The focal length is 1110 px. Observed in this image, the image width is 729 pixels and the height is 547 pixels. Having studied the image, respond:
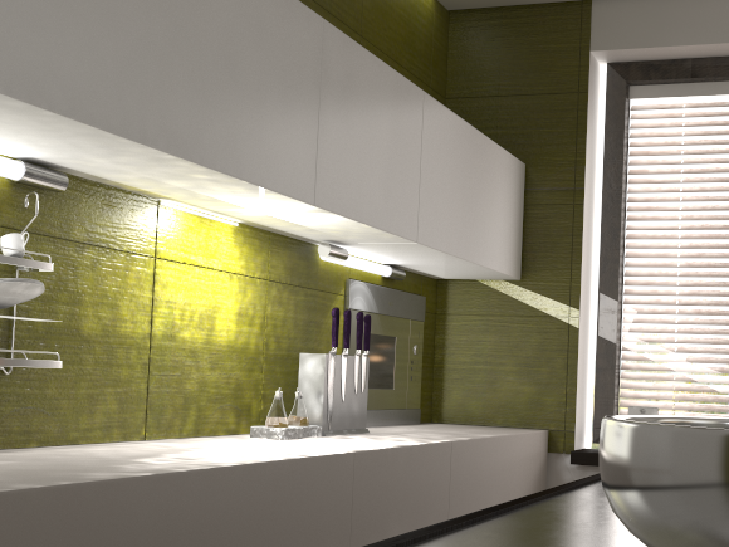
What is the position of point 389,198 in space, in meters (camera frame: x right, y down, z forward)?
(0.07, -0.20, 2.94)

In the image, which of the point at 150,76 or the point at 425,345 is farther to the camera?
the point at 425,345

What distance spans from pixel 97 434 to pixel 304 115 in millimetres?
821

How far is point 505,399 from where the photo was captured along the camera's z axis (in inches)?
161

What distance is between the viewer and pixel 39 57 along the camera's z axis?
1716mm

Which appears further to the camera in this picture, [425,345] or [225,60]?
[425,345]

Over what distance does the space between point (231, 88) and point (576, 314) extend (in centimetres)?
213

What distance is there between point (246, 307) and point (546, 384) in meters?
1.49

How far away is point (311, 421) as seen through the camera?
119 inches

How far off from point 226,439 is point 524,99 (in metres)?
2.04

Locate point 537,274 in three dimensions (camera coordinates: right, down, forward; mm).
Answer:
(638, 4, 4083)

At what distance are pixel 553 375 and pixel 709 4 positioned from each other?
143cm

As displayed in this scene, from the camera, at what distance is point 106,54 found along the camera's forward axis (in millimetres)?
1860

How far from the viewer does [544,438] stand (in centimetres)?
394

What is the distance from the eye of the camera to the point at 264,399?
3024 mm

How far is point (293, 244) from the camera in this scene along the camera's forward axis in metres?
3.17

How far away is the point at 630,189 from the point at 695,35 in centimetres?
60

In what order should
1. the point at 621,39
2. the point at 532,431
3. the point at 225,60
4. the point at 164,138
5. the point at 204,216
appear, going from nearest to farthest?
the point at 164,138 → the point at 225,60 → the point at 204,216 → the point at 532,431 → the point at 621,39

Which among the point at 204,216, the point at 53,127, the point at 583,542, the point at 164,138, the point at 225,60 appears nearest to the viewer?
the point at 583,542

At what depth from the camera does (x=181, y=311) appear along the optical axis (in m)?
2.66

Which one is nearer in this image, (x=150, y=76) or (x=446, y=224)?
(x=150, y=76)

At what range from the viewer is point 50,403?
224 centimetres

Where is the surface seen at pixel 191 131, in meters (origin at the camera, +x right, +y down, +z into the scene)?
(-0.32, -0.26, 2.09)
